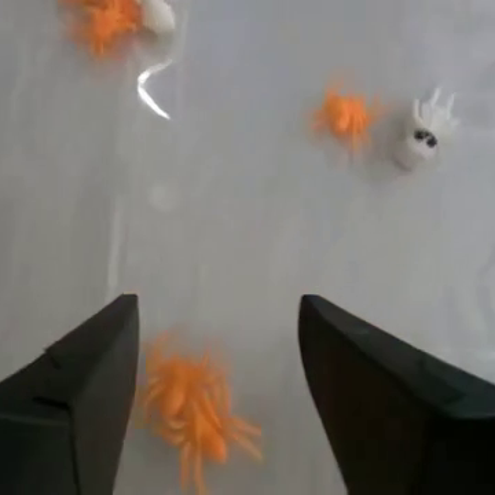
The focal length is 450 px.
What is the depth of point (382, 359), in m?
0.073
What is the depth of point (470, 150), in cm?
17.4
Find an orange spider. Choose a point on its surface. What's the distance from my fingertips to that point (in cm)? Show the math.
Where the fingertips would meet: at (229, 321), depth: about 10.9 cm
Orange spider: at (344, 116), depth: about 17.4 cm
Ahead = object depth - fingertip depth = 17.4 - 10.9 = 6.5 cm
Right of the fingertips: about 5.1 cm
Down from the fingertips: about -6.9 cm
Total distance = sqrt(ahead^2 + right^2 + down^2) = sqrt(6.5^2 + 5.1^2 + (-6.9)^2) = 10.8 cm
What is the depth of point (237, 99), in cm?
17.7
